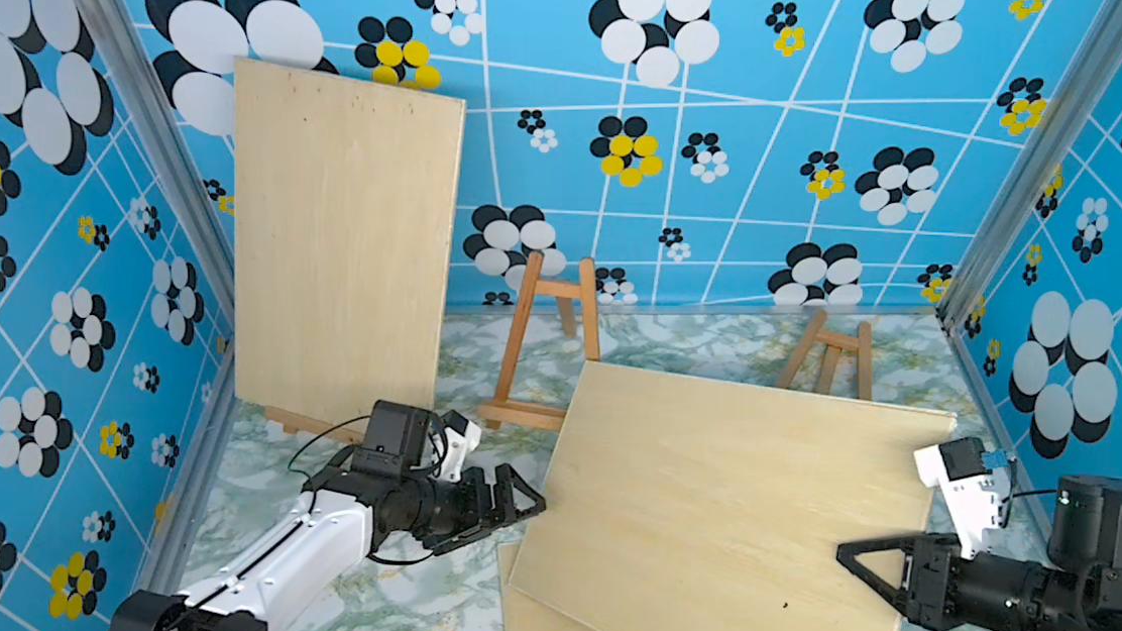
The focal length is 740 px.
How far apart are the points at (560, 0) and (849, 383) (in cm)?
68.5
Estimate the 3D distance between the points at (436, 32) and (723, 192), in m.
0.466
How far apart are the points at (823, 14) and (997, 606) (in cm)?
71.2
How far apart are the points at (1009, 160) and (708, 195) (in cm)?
41.5
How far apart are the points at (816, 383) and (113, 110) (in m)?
1.028
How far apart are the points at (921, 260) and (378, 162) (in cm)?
87.4
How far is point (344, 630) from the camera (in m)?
0.896
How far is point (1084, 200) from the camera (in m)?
0.969
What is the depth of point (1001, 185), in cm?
107.8
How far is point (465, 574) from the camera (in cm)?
94.2
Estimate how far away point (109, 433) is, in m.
0.917
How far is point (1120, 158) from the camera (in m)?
0.900
